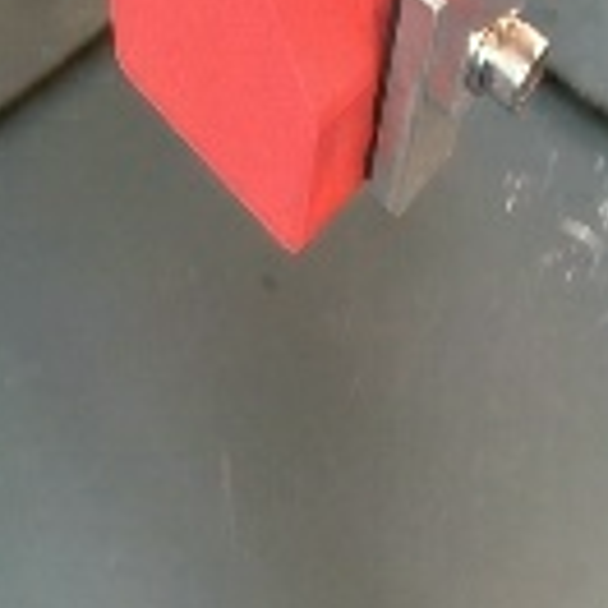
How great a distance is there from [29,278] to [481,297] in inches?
5.81

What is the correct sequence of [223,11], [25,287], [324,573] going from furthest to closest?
[25,287]
[324,573]
[223,11]

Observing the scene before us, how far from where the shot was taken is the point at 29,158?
9.90 inches

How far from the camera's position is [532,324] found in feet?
0.784

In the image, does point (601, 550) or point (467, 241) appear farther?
point (467, 241)

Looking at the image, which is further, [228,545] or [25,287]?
[25,287]

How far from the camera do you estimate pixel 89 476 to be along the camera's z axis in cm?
20.4

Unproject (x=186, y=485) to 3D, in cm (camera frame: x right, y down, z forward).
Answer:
(-3.3, 3.8, 20.5)

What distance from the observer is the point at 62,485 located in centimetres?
20.2

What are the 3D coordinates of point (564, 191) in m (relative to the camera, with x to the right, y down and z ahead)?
(0.094, -0.031, 0.266)

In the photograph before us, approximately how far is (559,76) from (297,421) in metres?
0.151

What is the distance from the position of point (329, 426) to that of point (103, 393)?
0.221ft

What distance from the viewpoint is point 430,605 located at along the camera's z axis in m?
0.198

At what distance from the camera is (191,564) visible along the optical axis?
0.643 feet

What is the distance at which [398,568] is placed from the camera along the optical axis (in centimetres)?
20.1

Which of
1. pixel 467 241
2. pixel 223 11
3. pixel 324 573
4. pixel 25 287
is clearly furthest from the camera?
pixel 467 241

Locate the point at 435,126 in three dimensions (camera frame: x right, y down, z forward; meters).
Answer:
(0.022, -0.023, 0.124)

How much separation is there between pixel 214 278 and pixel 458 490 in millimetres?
89

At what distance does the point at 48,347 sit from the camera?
0.721 feet

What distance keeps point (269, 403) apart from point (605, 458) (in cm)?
9.9

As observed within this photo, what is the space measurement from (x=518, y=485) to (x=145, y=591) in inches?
4.17

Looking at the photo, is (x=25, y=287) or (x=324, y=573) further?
(x=25, y=287)

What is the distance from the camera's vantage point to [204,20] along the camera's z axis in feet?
0.401
